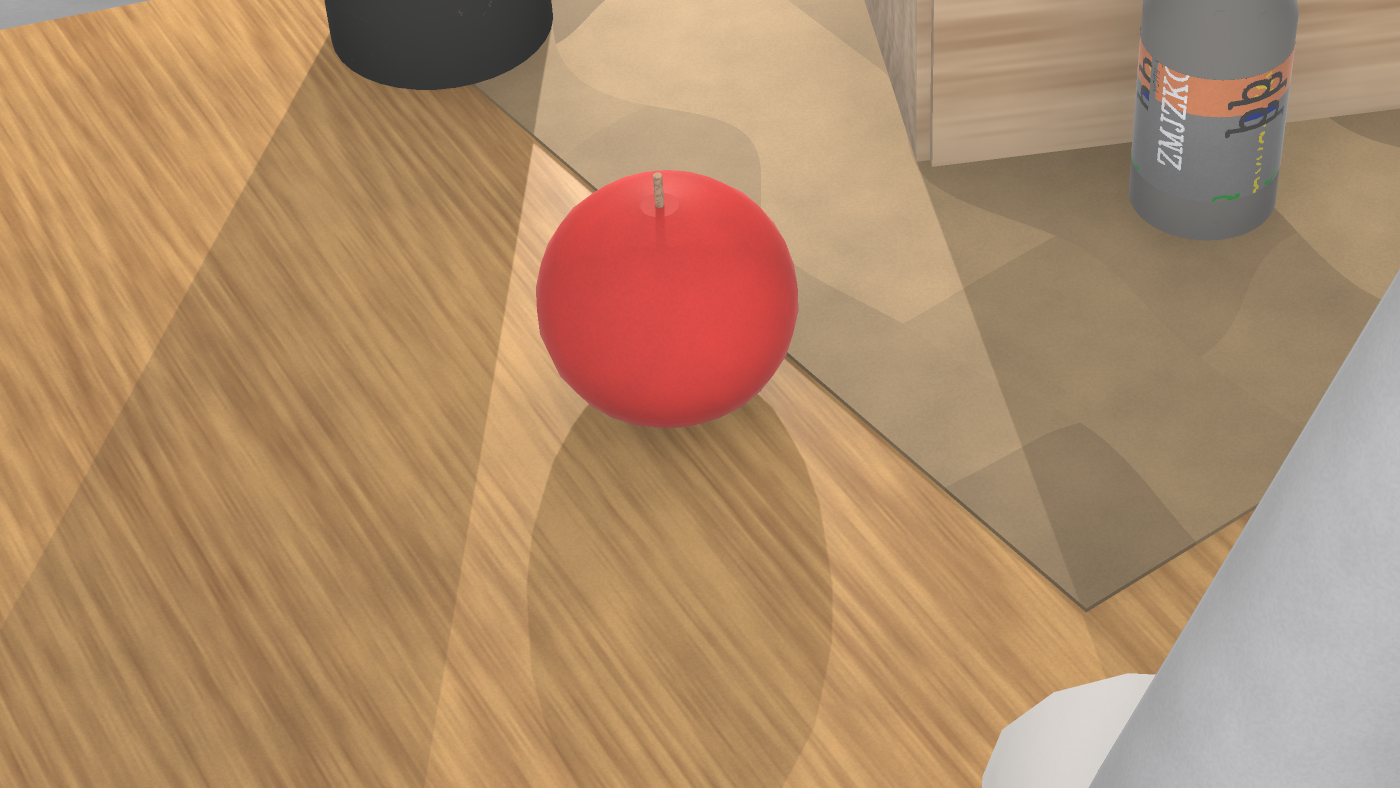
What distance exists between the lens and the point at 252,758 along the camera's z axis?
67.0 cm

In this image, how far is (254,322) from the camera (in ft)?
2.609

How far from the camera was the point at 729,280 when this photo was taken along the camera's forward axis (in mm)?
710

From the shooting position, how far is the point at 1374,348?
0.399 m

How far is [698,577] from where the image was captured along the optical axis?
709mm

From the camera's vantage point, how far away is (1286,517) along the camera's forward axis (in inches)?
16.52

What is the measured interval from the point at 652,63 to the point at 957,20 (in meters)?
0.126

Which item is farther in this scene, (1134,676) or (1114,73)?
(1114,73)

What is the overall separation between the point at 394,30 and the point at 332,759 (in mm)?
285

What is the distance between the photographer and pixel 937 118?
0.819 meters

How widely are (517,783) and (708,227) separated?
15.9 centimetres

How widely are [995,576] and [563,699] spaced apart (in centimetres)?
12.0

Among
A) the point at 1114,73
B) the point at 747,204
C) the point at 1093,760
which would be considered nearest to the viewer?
the point at 1093,760

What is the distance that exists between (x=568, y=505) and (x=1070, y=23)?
0.218m

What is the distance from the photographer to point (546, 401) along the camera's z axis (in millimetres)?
763

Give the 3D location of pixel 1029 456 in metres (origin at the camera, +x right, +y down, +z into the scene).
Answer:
(0.091, 0.017, 0.734)

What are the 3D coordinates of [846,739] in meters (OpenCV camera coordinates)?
(0.037, 0.087, 0.665)

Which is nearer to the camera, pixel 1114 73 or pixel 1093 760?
pixel 1093 760

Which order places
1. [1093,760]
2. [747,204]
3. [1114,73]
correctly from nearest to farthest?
[1093,760]
[747,204]
[1114,73]

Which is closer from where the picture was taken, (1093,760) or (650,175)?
(1093,760)

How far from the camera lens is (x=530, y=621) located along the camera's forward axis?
700 mm

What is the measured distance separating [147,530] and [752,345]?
175mm

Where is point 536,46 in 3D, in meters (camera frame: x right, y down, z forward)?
(-0.055, -0.117, 0.887)
